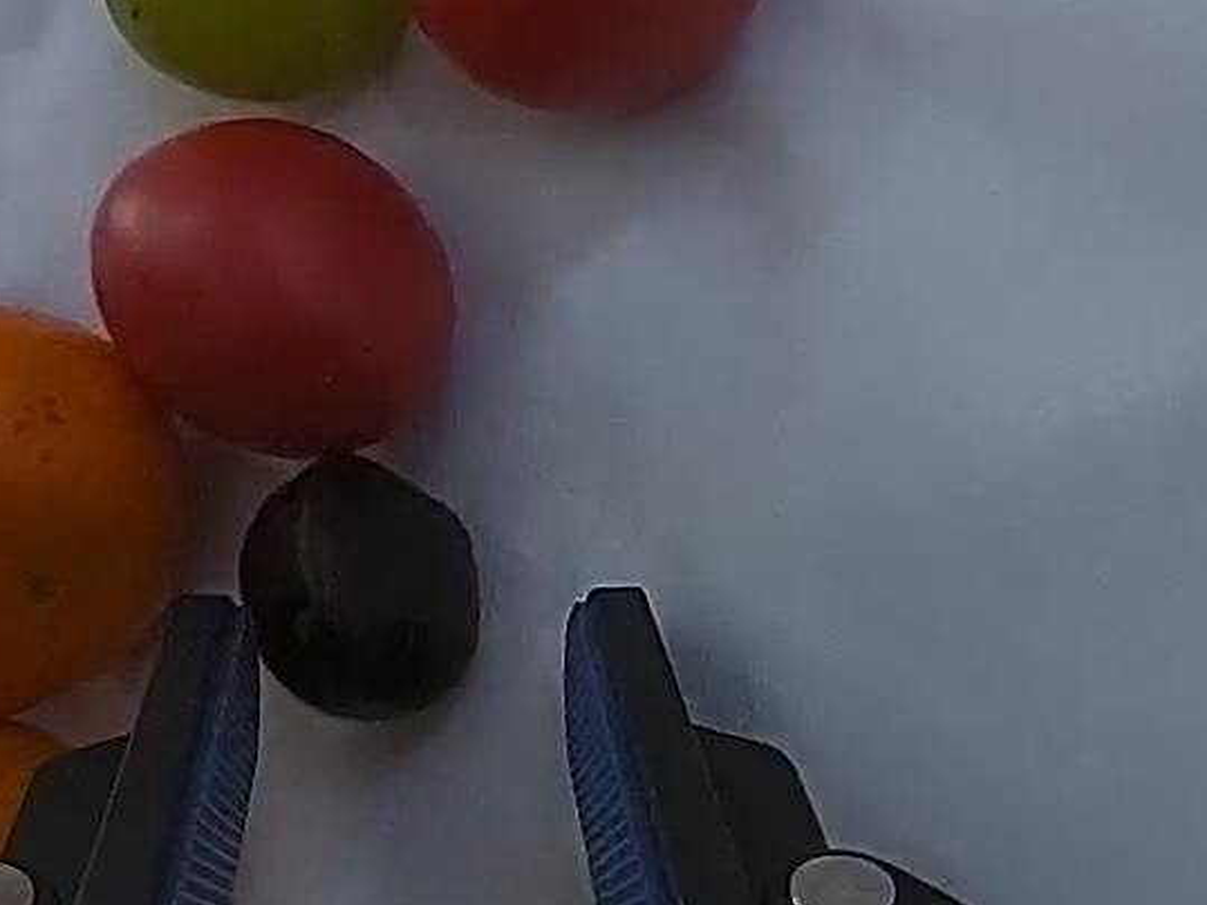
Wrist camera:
1. In terms of width, is the small dark fruit @ 359,572 larger than 0.01 m? Return JSON.
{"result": true}
2. To place the small dark fruit @ 359,572 at the horizontal centre of the image, should we move it left or right? Return JSON.
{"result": "right"}
